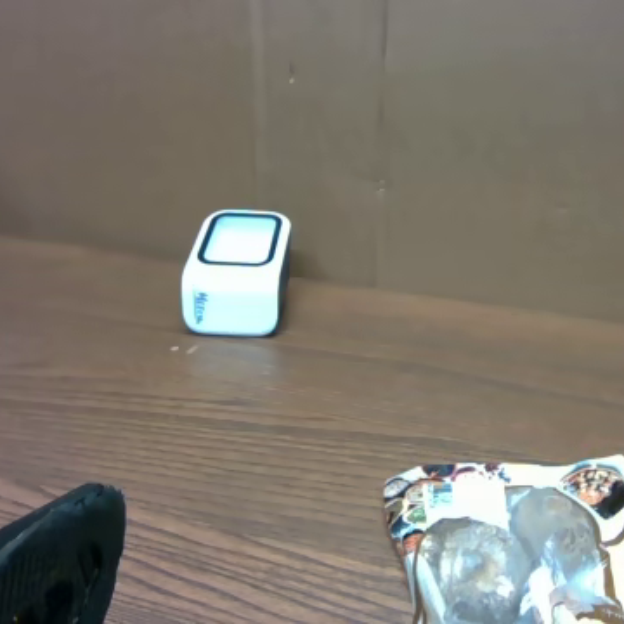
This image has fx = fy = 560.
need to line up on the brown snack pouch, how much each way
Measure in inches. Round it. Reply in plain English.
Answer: Correction is 2 inches to the right and 6 inches down.
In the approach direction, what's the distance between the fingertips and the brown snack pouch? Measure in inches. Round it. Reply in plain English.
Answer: Around 6 inches forward.
